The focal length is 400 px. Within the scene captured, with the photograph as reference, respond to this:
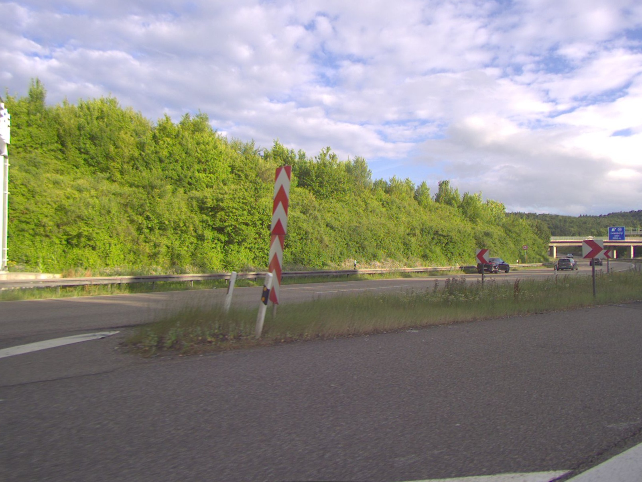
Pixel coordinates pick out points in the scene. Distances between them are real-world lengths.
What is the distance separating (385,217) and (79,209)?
29876mm

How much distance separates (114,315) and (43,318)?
1410 millimetres

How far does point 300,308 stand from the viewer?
25.2ft

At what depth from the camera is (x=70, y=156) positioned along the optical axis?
1230 inches

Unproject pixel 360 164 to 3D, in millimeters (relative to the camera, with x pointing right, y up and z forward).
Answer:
(5696, 10388, 56383)

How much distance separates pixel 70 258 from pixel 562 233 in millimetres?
23283

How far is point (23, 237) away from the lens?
2138 centimetres

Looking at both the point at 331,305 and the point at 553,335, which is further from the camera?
the point at 331,305

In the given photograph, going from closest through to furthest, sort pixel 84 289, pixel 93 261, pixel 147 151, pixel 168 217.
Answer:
pixel 84 289
pixel 93 261
pixel 168 217
pixel 147 151

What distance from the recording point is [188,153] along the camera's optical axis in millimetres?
35064

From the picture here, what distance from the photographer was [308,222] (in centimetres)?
3436

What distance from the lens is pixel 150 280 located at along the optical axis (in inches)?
866

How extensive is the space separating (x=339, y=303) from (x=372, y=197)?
144 ft

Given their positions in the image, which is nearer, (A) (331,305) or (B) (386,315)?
(B) (386,315)

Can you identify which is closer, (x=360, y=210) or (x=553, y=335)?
(x=553, y=335)

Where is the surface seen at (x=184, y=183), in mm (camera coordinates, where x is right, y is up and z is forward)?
(-11797, 4755, 34253)

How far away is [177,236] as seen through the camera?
2675 cm

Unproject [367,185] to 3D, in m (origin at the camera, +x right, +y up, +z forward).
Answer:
(6.54, 7.43, 55.15)

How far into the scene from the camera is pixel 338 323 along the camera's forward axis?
6585 mm

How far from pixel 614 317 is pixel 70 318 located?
1145cm

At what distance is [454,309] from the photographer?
26.7 ft

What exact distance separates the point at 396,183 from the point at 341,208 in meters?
21.1

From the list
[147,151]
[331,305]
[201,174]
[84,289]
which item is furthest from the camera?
[201,174]
